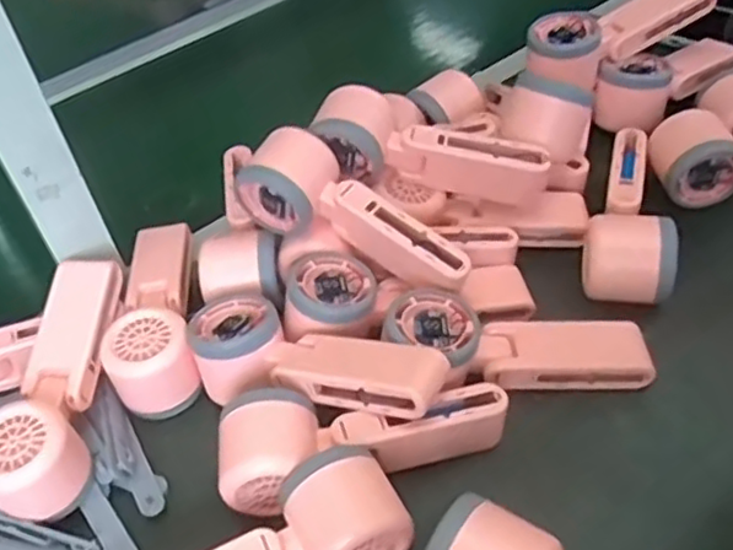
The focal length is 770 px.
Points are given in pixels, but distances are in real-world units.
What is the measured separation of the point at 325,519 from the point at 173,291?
209 millimetres

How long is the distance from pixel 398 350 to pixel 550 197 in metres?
0.211

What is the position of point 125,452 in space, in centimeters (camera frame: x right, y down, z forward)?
(-15.0, 11.0, 47.2)

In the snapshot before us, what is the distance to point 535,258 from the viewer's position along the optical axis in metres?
0.575

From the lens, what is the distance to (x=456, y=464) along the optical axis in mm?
470

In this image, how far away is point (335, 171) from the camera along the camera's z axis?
0.525 meters

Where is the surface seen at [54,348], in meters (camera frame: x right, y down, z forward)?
(-0.197, 0.046, 0.479)

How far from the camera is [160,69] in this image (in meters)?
2.073

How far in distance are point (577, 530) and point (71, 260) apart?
36.0 centimetres

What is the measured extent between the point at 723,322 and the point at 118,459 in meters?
0.401

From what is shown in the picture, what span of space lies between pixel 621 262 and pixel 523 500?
165mm

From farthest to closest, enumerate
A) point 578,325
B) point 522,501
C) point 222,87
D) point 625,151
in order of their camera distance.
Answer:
1. point 222,87
2. point 625,151
3. point 578,325
4. point 522,501

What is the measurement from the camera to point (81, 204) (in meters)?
0.505

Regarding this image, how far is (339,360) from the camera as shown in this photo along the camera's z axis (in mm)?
453

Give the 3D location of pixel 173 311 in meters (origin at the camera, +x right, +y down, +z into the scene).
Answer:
(-0.129, 0.024, 0.511)

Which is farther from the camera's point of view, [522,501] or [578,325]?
[578,325]

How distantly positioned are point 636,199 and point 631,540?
24.1cm

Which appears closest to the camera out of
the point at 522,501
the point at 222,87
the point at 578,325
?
the point at 522,501

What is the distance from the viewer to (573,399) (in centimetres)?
48.3

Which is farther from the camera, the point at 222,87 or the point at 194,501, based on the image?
the point at 222,87

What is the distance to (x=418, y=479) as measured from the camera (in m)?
0.467

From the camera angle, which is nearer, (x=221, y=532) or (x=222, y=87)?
(x=221, y=532)

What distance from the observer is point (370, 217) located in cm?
50.2
